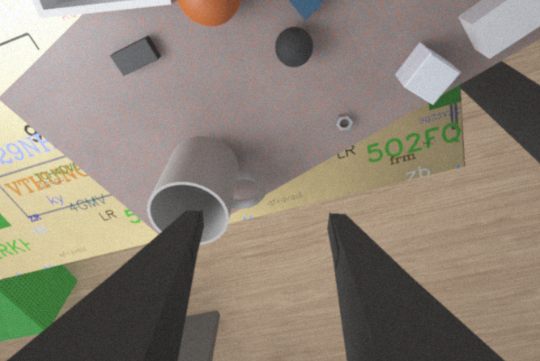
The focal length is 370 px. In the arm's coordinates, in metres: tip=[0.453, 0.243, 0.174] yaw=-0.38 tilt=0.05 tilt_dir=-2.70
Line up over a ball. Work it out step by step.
Ball: at (294, 46)
Where the gripper would land: (279, 35)
Offset right in the image ≈ 0.013 m
Offset up in the image ≈ -0.007 m
Image right, in the arm's axes = (cos(yaw), sin(yaw)) = (cos(-0.38), sin(-0.38)) = (0.929, -0.371)
Image up, in the arm's axes = (-sin(yaw), cos(yaw)) = (0.371, 0.929)
Move = offset right × image right + offset up × image up = 0.013 × (0.929, -0.371) + (-0.007) × (0.371, 0.929) = (0.009, -0.011) m
Target = tip + move = (0.453, 0.243) + (0.009, -0.011) = (0.462, 0.232) m
Length of the move = √(0.009² + (-0.011)²) = 0.014 m
Lined up before moving (within 0.02 m)? 0.014 < 0.02, so yes
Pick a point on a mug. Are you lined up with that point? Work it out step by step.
Mug: at (207, 174)
Where the gripper would land: (279, 35)
Offset right in the image ≈ -0.068 m
Offset up in the image ≈ -0.124 m
Image right, in the arm's axes = (cos(yaw), sin(yaw)) = (cos(-0.38), sin(-0.38)) = (0.929, -0.371)
Image up, in the arm's axes = (-sin(yaw), cos(yaw)) = (0.371, 0.929)
Move = offset right × image right + offset up × image up = -0.068 × (0.929, -0.371) + (-0.124) × (0.371, 0.929) = (-0.109, -0.090) m
Target = tip + move = (0.453, 0.243) + (-0.109, -0.090) = (0.344, 0.153) m
Length of the move = √((-0.109)² + (-0.090)²) = 0.141 m
Lined up (within 0.02 m)? 0.141 ≥ 0.02, so no
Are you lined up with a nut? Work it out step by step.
Nut: at (346, 125)
Where the gripper would land: (279, 35)
Offset right in the image ≈ 0.077 m
Offset up in the image ≈ -0.098 m
Image right, in the arm's axes = (cos(yaw), sin(yaw)) = (cos(-0.38), sin(-0.38)) = (0.929, -0.371)
Image up, in the arm's axes = (-sin(yaw), cos(yaw)) = (0.371, 0.929)
Move = offset right × image right + offset up × image up = 0.077 × (0.929, -0.371) + (-0.098) × (0.371, 0.929) = (0.035, -0.120) m
Target = tip + move = (0.453, 0.243) + (0.035, -0.120) = (0.488, 0.123) m
Length of the move = √(0.035² + (-0.120)²) = 0.125 m
Lined up (within 0.02 m)? 0.125 ≥ 0.02, so no
